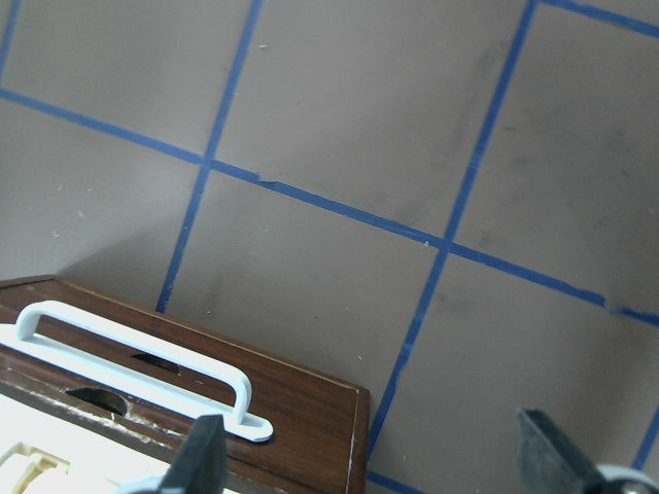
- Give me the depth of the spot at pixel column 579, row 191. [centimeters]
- 43.1 cm.
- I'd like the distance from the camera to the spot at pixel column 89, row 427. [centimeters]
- 26.9 cm.
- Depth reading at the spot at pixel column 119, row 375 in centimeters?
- 32.0 cm.
